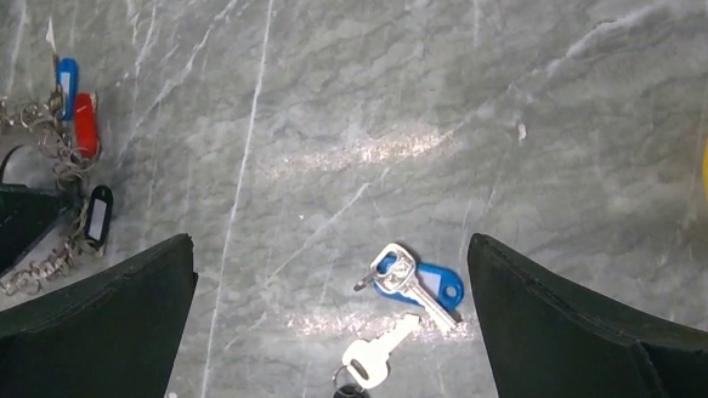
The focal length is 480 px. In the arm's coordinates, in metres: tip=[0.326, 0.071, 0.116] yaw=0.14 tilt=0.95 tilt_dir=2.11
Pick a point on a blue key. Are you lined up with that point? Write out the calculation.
Blue key: pixel (68, 67)
Spot straight below the gripper: (437, 218)
Offset right in the picture ≈ -0.289 m
Offset up in the picture ≈ 0.104 m
Picture right, in the arm's axes = (cos(yaw), sin(yaw)) = (cos(0.14), sin(0.14)) = (0.990, 0.140)
Picture up, in the arm's axes = (-sin(yaw), cos(yaw)) = (-0.140, 0.990)
Move = offset right × picture right + offset up × picture up = -0.289 × (0.990, 0.140) + 0.104 × (-0.140, 0.990) = (-0.301, 0.062) m
Goal = tip + move = (0.326, 0.071) + (-0.301, 0.062) = (0.025, 0.133) m
Length of the move = √((-0.301)² + 0.062²) = 0.307 m
Lined up (within 0.02 m)? 0.307 ≥ 0.02, so no
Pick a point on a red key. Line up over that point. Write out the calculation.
Red key: pixel (85, 123)
Spot straight below the gripper: (437, 218)
Offset right in the picture ≈ -0.267 m
Offset up in the picture ≈ 0.061 m
Picture right, in the arm's axes = (cos(yaw), sin(yaw)) = (cos(0.14), sin(0.14)) = (0.990, 0.140)
Picture up, in the arm's axes = (-sin(yaw), cos(yaw)) = (-0.140, 0.990)
Move = offset right × picture right + offset up × picture up = -0.267 × (0.990, 0.140) + 0.061 × (-0.140, 0.990) = (-0.273, 0.023) m
Goal = tip + move = (0.326, 0.071) + (-0.273, 0.023) = (0.053, 0.094) m
Length of the move = √((-0.273)² + 0.023²) = 0.274 m
Lined up before the move (within 0.02 m)? 0.274 ≥ 0.02, so no
